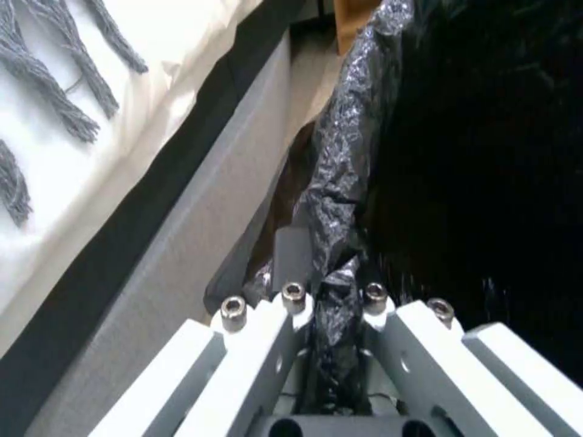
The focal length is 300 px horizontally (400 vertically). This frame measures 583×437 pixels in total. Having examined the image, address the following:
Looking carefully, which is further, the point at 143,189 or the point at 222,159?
the point at 222,159

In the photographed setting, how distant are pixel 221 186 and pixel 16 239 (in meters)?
0.33

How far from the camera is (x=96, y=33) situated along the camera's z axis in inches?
10.56

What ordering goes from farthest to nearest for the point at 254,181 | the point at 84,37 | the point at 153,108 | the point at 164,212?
the point at 254,181 > the point at 164,212 > the point at 153,108 > the point at 84,37

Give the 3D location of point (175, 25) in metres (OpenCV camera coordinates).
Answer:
(-0.144, -0.180, 0.361)

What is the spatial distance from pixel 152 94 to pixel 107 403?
28.0cm

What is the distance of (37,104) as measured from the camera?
8.75 inches

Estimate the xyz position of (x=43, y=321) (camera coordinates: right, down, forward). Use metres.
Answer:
(-0.233, 0.071, 0.274)

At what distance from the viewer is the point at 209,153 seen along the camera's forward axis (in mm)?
511

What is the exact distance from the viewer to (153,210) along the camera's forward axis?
39.6 centimetres

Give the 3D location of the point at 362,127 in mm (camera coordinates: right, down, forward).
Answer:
(31, -31, 132)

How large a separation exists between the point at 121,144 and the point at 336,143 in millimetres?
252

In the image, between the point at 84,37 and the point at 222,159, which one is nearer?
the point at 84,37

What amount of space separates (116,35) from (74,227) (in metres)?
0.14

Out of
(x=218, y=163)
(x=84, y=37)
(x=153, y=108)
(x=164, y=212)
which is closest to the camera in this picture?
(x=84, y=37)

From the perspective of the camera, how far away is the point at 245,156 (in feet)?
1.97

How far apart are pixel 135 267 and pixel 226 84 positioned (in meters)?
0.31

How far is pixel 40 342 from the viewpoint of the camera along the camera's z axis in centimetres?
27.3

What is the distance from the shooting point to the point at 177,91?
0.39m

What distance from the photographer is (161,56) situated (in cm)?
34.6

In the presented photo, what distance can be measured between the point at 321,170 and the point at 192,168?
0.39m

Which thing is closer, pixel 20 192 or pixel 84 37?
pixel 20 192

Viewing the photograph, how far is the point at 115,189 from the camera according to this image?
1.017 feet
